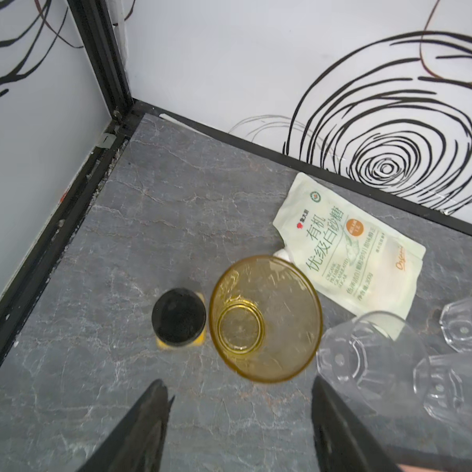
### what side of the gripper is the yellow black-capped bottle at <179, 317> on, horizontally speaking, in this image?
left

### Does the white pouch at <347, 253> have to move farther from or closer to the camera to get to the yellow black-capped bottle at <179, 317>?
closer

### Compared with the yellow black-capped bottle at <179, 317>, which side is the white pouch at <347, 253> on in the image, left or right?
right

